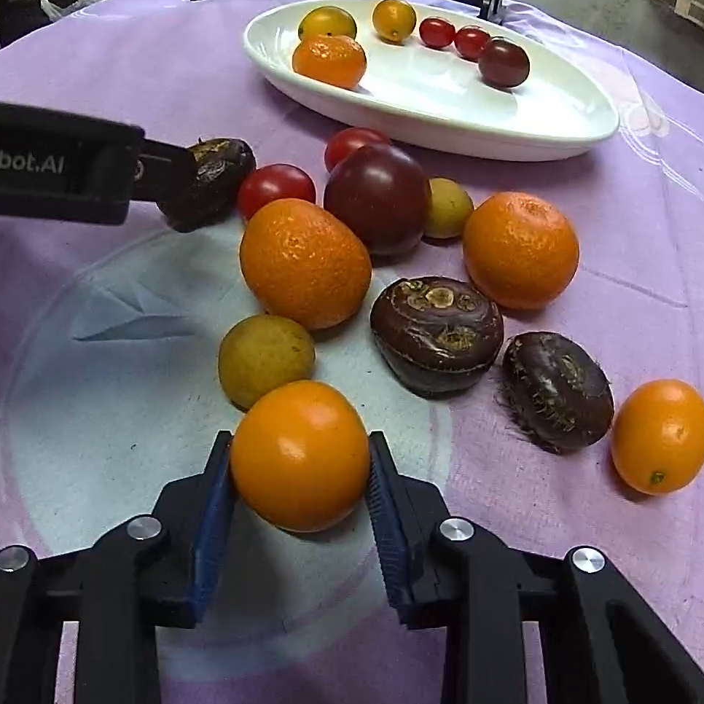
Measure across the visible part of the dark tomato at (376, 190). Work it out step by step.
Physical size ≈ 4.0 cm
Endpoints: (344, 158), (421, 237)
Apparent size = √((421 − 344)² + (237 − 158)²) = 110 px
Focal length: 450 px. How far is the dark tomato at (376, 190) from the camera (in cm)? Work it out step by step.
Distance = focal length × physical size / apparent size = 450 × 4.0 / 110 = 16.4 cm
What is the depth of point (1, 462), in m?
0.121
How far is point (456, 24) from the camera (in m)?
0.312
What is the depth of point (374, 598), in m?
0.104
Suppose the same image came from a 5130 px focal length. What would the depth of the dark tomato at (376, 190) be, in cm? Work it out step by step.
Distance = focal length × physical size / apparent size = 5130 × 4.0 / 110 = 186.5 cm
